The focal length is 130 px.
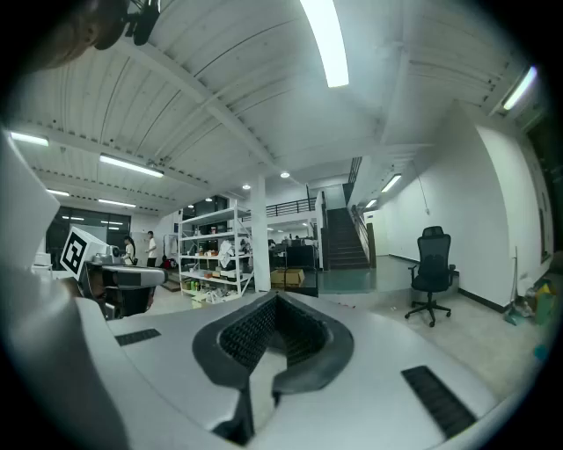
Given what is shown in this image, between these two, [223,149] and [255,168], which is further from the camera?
[255,168]

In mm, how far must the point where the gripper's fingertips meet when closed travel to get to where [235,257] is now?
2171

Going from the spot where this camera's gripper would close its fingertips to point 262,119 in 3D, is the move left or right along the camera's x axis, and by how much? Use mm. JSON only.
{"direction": "left", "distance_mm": 208}

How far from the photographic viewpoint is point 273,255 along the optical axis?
4.806m

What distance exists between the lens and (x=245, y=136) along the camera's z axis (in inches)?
66.58

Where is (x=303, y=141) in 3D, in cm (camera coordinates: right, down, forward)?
(44.1, -152.1, 205.0)

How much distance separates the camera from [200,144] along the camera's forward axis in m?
1.858

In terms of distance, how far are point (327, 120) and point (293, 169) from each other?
110.5 centimetres

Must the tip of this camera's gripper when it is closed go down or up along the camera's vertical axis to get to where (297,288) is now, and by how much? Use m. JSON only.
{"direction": "down", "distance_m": 0.853}

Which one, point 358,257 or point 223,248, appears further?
point 358,257

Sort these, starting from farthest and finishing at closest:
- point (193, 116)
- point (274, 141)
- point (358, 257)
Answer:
point (358, 257)
point (274, 141)
point (193, 116)

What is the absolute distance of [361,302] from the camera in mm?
1786

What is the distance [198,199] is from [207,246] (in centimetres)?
224.9

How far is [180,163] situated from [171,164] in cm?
23.3

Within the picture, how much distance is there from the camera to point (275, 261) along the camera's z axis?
4.722m

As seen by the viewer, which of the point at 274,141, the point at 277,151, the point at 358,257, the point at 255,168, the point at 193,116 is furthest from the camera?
the point at 358,257

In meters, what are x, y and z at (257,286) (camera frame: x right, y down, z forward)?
(-0.393, 1.134, 2.422)

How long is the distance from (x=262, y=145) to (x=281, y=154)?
0.461 m

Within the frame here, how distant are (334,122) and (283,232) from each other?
819.1cm

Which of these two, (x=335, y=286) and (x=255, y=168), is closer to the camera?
(x=335, y=286)

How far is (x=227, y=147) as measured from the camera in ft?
6.761

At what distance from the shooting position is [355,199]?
16.287 feet

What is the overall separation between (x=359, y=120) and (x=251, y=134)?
1.690m

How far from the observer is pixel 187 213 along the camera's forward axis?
623.8 cm

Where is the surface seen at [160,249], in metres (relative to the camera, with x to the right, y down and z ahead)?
(-5.178, 0.928, 4.717)

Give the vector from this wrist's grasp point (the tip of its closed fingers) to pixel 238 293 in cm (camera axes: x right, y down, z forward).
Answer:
(-64.2, 104.9, 193.7)

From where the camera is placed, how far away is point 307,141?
6.811 ft
